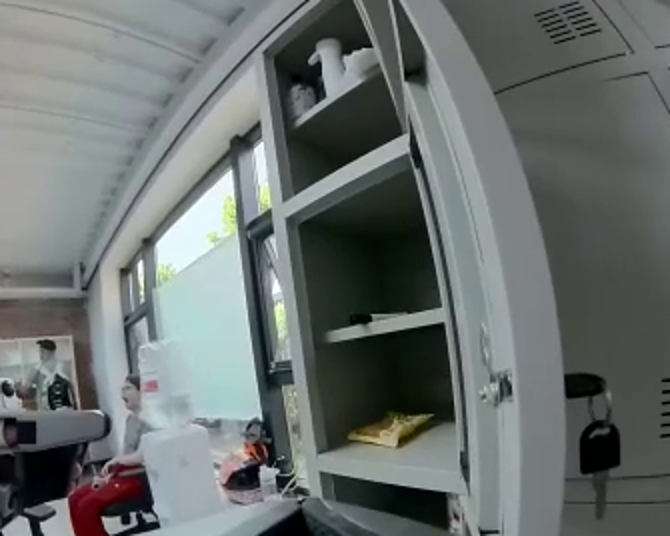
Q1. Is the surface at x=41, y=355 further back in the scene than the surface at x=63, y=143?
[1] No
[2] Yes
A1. 2

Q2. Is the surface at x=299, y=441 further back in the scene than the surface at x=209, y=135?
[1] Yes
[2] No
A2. 2

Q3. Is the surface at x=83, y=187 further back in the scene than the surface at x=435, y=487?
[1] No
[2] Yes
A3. 2

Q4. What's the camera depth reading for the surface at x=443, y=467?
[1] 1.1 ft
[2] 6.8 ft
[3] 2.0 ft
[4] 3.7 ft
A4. 1

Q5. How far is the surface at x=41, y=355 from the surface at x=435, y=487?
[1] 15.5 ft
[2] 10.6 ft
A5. 1

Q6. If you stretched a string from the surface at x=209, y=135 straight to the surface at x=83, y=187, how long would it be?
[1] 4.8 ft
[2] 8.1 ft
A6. 1

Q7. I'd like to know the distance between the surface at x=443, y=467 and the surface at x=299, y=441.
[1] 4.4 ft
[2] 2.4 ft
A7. 1

